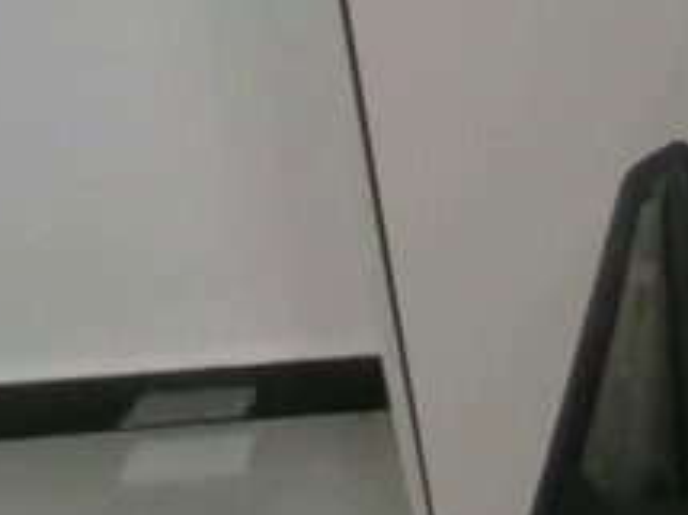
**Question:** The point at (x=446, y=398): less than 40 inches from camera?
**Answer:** yes

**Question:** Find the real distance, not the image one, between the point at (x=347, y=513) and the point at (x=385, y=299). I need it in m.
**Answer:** 0.411 metres

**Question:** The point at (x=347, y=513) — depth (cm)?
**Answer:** 91.6 centimetres

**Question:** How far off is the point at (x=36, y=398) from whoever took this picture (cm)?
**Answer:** 99.5 centimetres

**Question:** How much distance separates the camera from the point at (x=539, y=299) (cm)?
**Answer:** 55.5 centimetres

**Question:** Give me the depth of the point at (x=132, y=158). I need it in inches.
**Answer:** 33.0 inches

